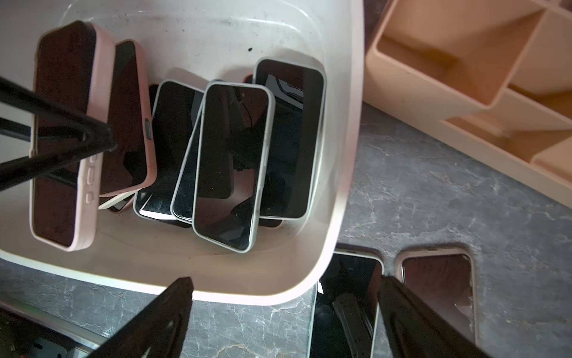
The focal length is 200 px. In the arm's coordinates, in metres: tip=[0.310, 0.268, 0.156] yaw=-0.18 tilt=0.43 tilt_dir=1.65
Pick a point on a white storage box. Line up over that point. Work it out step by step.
White storage box: at (209, 39)
Where the gripper would land: (296, 219)
Gap right in the image ≈ -0.103 m
Gap up in the image ≈ 0.193 m
Image right, in the arm's axes = (cos(yaw), sin(yaw)) = (cos(-0.18), sin(-0.18)) = (0.984, -0.179)
Image up, in the arm's axes = (-sin(yaw), cos(yaw)) = (0.179, 0.984)
Move = gap right × image right + gap up × image up = -0.103 × (0.984, -0.179) + 0.193 × (0.179, 0.984) = (-0.067, 0.208) m
Target = tip + move = (0.310, 0.268) + (-0.067, 0.208) = (0.243, 0.476) m
Distance to move = √((-0.067)² + 0.208²) = 0.219 m
Lined up already (within 0.02 m)? 0.219 ≥ 0.02, so no
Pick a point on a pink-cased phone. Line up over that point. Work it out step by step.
Pink-cased phone: at (120, 180)
Where the gripper would land: (296, 219)
Gap right in the image ≈ -0.180 m
Gap up in the image ≈ 0.040 m
Image right, in the arm's axes = (cos(yaw), sin(yaw)) = (cos(-0.18), sin(-0.18)) = (0.984, -0.179)
Image up, in the arm's axes = (-sin(yaw), cos(yaw)) = (0.179, 0.984)
Move = gap right × image right + gap up × image up = -0.180 × (0.984, -0.179) + 0.040 × (0.179, 0.984) = (-0.170, 0.072) m
Target = tip + move = (0.310, 0.268) + (-0.170, 0.072) = (0.140, 0.340) m
Distance to move = √((-0.170)² + 0.072²) = 0.185 m
Lined up already (within 0.02 m)? 0.185 ≥ 0.02, so no
